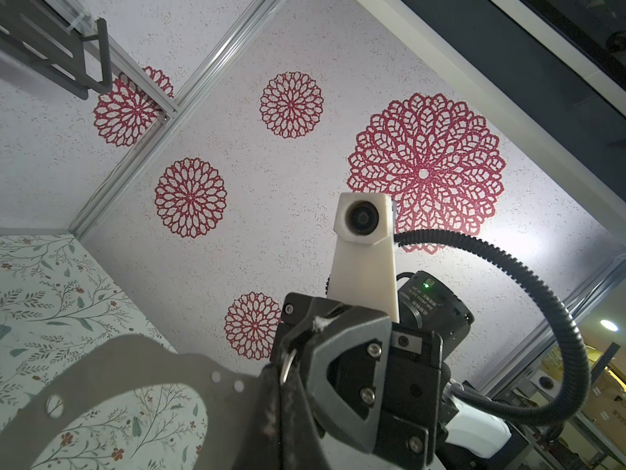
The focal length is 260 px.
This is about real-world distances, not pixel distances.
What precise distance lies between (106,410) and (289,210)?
529 mm

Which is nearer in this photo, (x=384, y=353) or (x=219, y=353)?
(x=384, y=353)

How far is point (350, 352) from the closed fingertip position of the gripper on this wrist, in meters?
0.067

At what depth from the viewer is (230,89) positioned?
0.698 metres

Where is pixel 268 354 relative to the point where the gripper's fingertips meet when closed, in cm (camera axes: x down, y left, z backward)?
(25.0, 11.2, -60.7)

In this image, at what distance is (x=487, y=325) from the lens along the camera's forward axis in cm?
72.5

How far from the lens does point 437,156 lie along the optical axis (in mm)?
712

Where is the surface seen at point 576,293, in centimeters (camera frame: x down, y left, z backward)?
(13.1, -62.2, -72.6)

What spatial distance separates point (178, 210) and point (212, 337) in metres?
0.342

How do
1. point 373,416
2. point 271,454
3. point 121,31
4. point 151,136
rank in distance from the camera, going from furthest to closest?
point 151,136 > point 121,31 > point 373,416 > point 271,454

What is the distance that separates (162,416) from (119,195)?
1.784 ft

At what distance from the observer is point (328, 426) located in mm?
119

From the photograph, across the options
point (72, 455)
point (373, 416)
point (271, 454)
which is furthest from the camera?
point (72, 455)

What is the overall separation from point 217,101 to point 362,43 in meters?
0.411

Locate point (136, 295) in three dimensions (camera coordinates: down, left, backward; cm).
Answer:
(15.9, 50.1, -68.7)

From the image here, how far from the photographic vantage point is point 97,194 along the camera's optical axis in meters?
0.651

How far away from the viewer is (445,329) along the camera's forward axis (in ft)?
0.752

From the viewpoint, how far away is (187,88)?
67.0 centimetres

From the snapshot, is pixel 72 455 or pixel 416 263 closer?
pixel 72 455

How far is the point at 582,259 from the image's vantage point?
28.82 inches

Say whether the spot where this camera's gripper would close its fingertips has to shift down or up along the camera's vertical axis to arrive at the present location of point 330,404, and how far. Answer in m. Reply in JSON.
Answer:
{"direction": "down", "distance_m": 0.018}

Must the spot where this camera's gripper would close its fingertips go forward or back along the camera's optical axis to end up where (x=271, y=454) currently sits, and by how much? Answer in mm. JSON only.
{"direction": "back", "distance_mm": 32}

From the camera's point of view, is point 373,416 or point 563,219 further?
point 563,219

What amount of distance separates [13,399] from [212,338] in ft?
1.360

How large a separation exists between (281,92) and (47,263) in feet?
2.187

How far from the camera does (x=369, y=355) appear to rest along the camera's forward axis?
0.151 meters

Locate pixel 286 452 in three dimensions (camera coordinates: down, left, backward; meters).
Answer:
(0.048, 0.007, -0.062)
